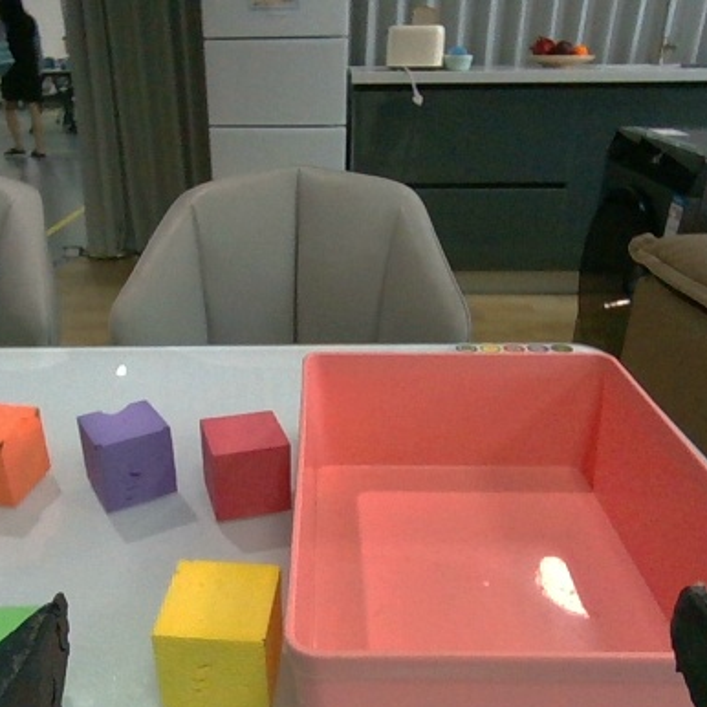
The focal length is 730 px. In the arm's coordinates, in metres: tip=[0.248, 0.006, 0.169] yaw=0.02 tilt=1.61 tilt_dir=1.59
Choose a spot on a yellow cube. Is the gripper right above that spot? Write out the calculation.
Yellow cube: at (217, 630)
Spot straight below the gripper: below the image
Error right in the image ~ -0.048 m
Error up in the image ~ 0.210 m
Image right, in the arm's axes = (cos(yaw), sin(yaw)) = (cos(0.02), sin(0.02)) = (1.000, 0.020)
Image up, in the arm's axes = (-sin(yaw), cos(yaw)) = (-0.020, 1.000)
Move = error right * image right + error up * image up = -0.048 * (1.000, 0.020) + 0.210 * (-0.020, 1.000) = (-0.052, 0.209) m
New position = tip + move = (0.248, 0.006) + (-0.052, 0.209) = (0.196, 0.215) m
Distance to move = sqrt((-0.052)**2 + 0.209**2) = 0.215 m
Lined up (within 0.02 m)? 0.215 >= 0.02, so no
